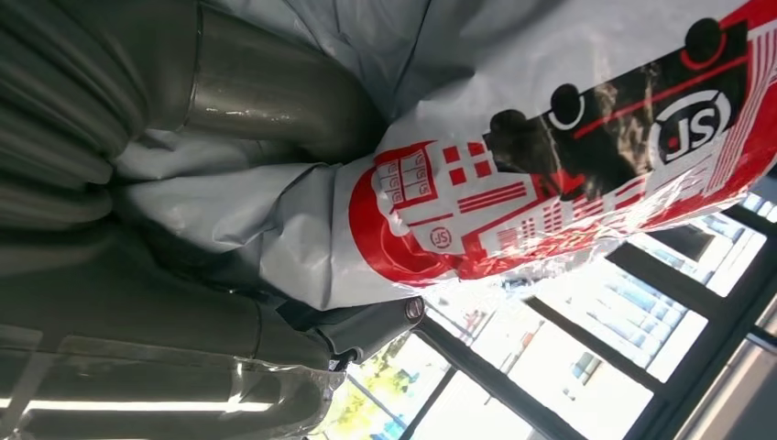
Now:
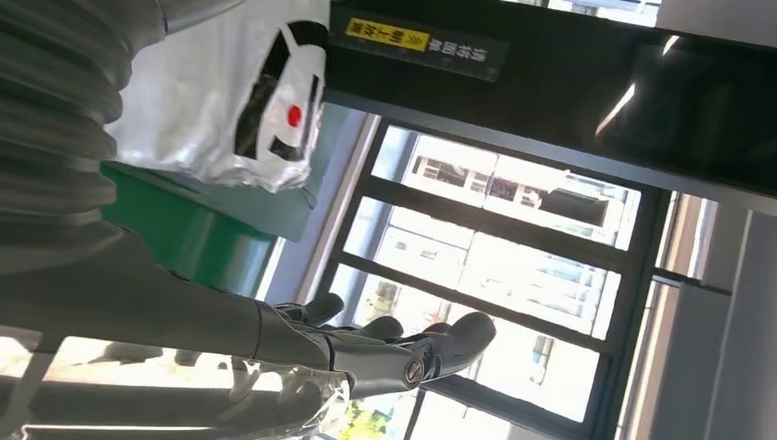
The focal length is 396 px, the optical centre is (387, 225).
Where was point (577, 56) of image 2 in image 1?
out of view
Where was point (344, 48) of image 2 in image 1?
out of view
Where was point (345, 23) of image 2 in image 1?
out of view
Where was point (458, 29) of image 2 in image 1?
out of view
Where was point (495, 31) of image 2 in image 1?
out of view
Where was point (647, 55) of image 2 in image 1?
out of view
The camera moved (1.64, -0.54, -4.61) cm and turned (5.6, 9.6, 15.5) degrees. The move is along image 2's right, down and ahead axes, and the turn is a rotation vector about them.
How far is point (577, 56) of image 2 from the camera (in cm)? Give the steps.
Match in image 1: out of view, so can't triangulate
Depth ~ 41.8 cm
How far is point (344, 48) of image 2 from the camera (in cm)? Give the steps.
Match in image 1: out of view, so can't triangulate
Depth ~ 45.4 cm
